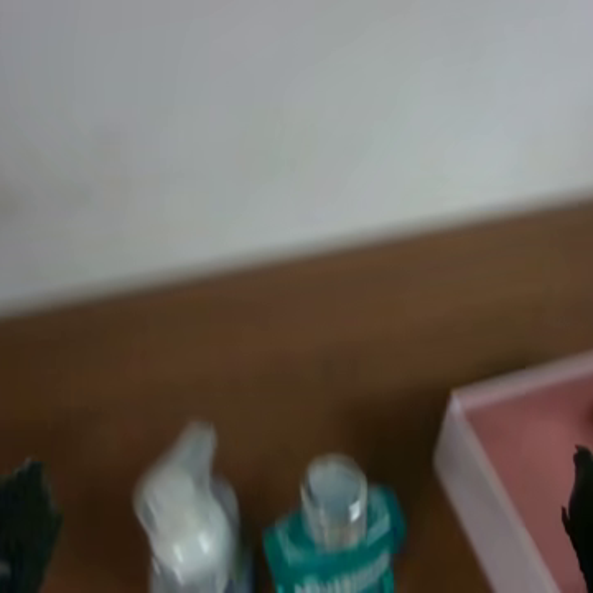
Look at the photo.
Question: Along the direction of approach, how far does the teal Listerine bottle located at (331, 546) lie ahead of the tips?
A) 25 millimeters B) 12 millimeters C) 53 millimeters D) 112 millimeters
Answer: D

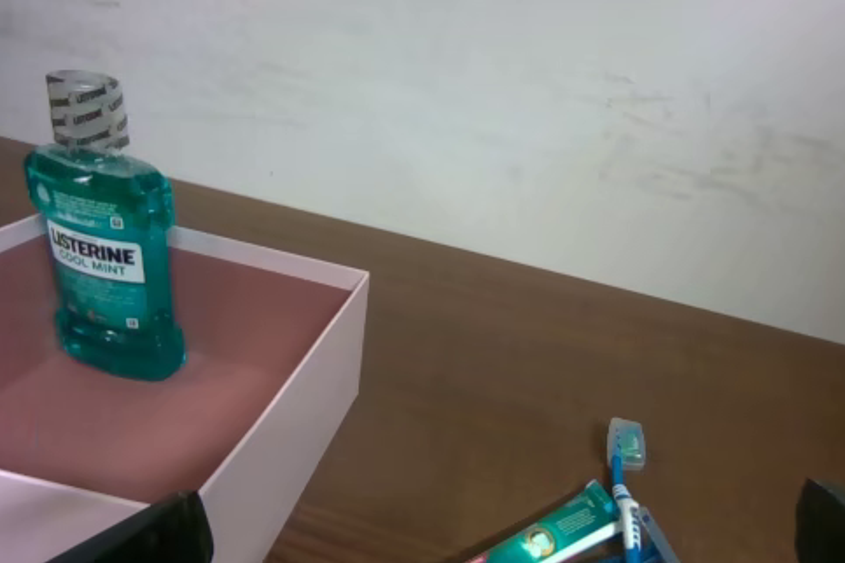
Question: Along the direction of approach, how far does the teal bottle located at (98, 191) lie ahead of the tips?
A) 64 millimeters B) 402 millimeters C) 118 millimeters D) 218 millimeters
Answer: D

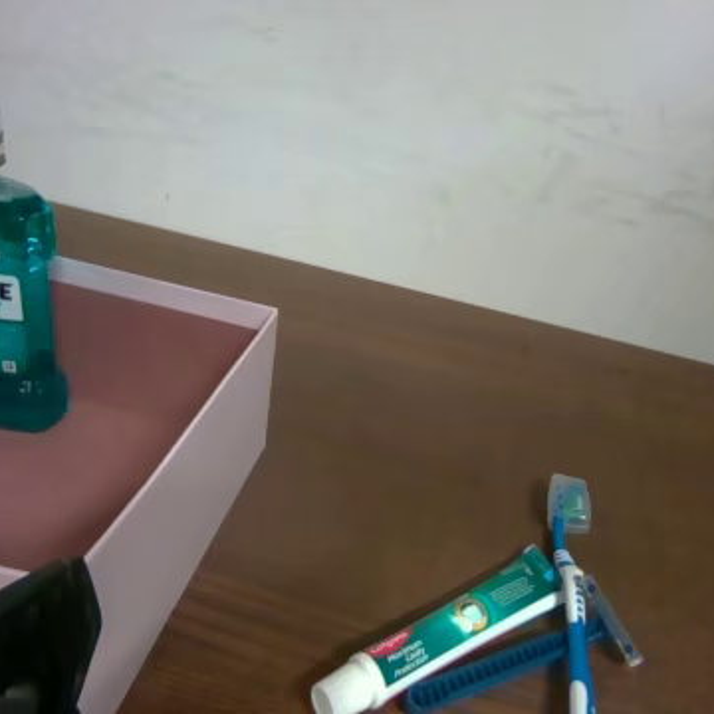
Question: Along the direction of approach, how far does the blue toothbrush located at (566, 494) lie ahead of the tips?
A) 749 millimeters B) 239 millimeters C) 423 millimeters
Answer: B

